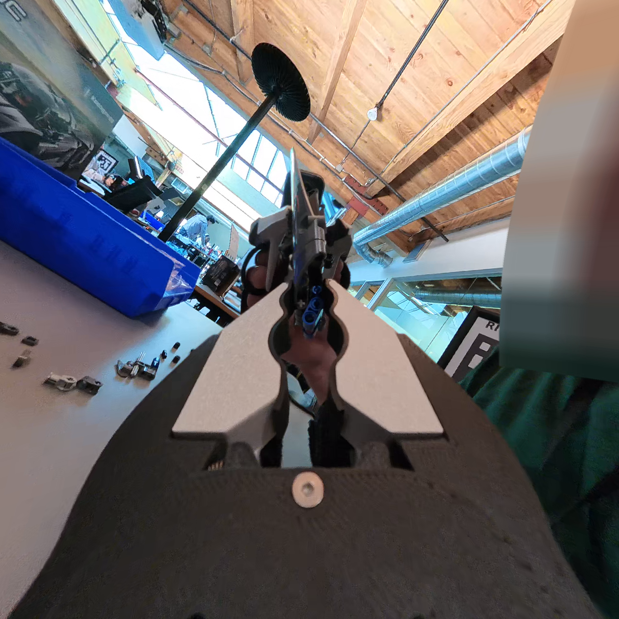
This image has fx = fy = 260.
Question: What distance is the spot at <429, 275> from the camera at?
A: 2.3 meters
B: 3.6 meters
Answer: B: 3.6 meters

Question: What distance is the spot at <95, 32> from the camera at?
A: 1.0 meters
B: 9.4 meters
C: 4.5 meters
D: 2.2 meters
Answer: C: 4.5 meters

Question: What distance is the spot at <432, 130> from the camera at?
A: 13.5 meters
B: 4.5 meters
C: 2.6 meters
D: 7.8 meters
Answer: C: 2.6 meters

Question: What distance is the spot at <419, 214> from the camera at?
A: 2.9 meters
B: 4.3 meters
C: 2.0 meters
Answer: A: 2.9 meters

Question: What distance is the spot at <95, 314> from the camera at?
A: 0.2 meters
B: 0.3 meters
Answer: B: 0.3 meters

Question: What distance is the spot at <459, 92> from the camera at?
A: 2.4 meters
B: 1.7 meters
Answer: A: 2.4 meters

Question: In the actual world, the spot at <95, 314> is how far from the spot at <43, 436>?
A: 0.3 meters
B: 0.9 meters
C: 0.6 meters
D: 0.2 meters
Answer: D: 0.2 meters

Question: Is the spot at <43, 436> more distant from the camera than 0.065 meters?
A: Yes
B: No
Answer: A: Yes

